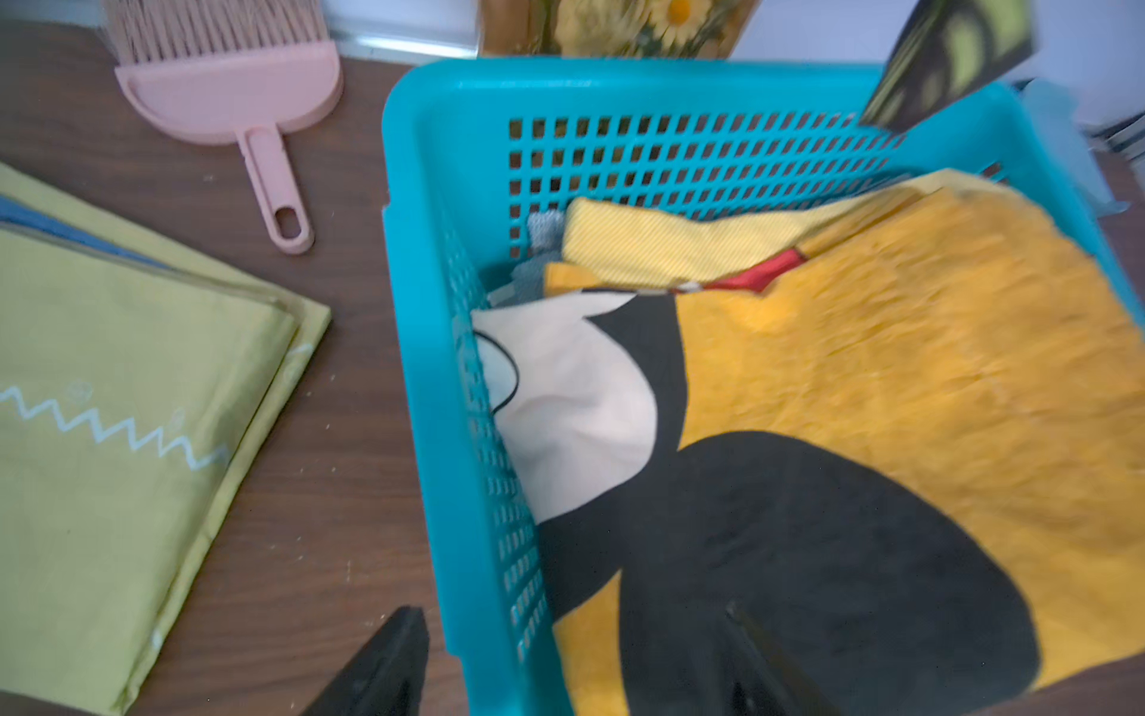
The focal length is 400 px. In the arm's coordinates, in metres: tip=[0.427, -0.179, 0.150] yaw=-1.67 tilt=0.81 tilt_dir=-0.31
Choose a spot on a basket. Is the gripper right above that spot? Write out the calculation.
Basket: pixel (701, 140)
Going straight down, the gripper lands at: (538, 566)
Offset right in the picture: about 0.076 m
Offset up in the picture: about 0.185 m
Picture right, in the arm's axes = (cos(yaw), sin(yaw)) = (cos(-1.67), sin(-1.67)) = (-0.099, -0.995)
Picture up, in the arm's axes = (-sin(yaw), cos(yaw)) = (0.995, -0.099)
Move = offset right * picture right + offset up * picture up = 0.076 * (-0.099, -0.995) + 0.185 * (0.995, -0.099) = (0.177, -0.094) m
Goal = tip + move = (0.427, -0.179) + (0.177, -0.094) = (0.604, -0.273) m
Distance to move = sqrt(0.177^2 + (-0.094)^2) = 0.200 m
Lined up (within 0.02 m)? 0.200 >= 0.02, so no
